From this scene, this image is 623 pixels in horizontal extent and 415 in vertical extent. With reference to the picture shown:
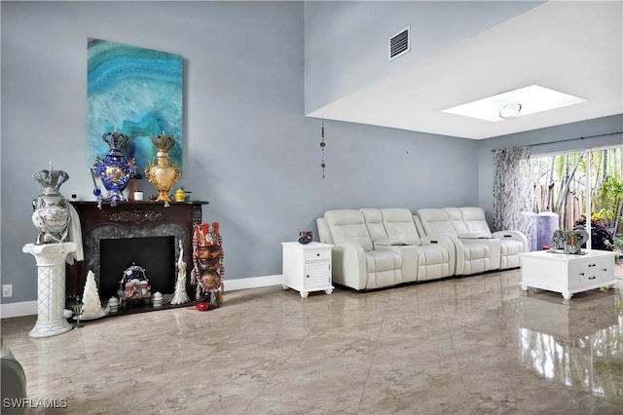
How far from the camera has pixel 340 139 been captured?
5523 millimetres

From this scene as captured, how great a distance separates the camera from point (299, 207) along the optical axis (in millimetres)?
5141

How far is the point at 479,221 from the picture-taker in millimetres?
6594

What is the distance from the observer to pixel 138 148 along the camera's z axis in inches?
157

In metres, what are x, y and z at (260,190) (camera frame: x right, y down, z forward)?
(-0.66, -0.22, 4.81)

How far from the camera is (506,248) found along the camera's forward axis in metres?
5.79

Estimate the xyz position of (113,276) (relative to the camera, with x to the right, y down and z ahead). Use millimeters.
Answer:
(-2049, 710, 3852)

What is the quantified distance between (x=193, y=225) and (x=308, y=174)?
1.82 metres

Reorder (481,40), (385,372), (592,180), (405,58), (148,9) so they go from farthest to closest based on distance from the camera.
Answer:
(592,180), (148,9), (405,58), (481,40), (385,372)

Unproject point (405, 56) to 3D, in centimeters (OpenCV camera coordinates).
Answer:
(87, -141, 346)

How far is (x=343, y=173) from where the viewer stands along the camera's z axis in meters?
5.55

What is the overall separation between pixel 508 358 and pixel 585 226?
4480mm

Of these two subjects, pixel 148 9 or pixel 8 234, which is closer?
pixel 8 234

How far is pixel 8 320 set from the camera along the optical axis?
341 centimetres

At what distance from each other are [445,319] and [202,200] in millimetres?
2924

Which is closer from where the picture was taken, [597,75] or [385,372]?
[385,372]

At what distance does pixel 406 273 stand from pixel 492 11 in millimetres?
3075

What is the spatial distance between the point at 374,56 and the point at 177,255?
9.77 feet

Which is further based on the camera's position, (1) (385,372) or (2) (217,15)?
(2) (217,15)

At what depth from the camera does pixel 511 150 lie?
655cm

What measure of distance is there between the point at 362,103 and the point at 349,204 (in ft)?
5.23

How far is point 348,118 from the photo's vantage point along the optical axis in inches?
211

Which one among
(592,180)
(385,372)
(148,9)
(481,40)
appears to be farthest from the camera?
(592,180)
